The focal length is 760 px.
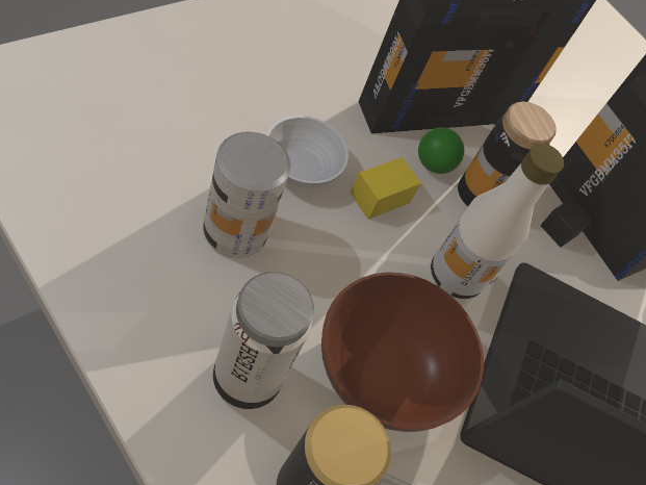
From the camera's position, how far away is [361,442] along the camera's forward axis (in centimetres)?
55.9

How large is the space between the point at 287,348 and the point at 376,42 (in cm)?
53.2

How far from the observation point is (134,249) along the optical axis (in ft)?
2.422

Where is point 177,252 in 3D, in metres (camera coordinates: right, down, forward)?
(-0.141, 0.010, 0.747)

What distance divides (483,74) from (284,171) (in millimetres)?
306

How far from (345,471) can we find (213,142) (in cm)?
41.7

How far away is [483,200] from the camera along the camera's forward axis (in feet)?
2.192

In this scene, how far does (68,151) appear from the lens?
2.556 feet

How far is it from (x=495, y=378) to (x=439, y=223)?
19.1 cm

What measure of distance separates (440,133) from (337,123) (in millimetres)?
123

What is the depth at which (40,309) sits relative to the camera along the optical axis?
1350 millimetres

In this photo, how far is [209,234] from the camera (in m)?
0.744

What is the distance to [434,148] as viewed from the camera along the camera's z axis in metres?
0.842

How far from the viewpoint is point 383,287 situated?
73.0cm

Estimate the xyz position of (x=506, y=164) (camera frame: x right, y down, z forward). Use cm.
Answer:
(19.2, -8.1, 78.7)

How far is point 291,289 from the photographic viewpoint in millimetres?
584

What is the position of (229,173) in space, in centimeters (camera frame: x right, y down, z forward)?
(-8.1, -6.0, 66.0)
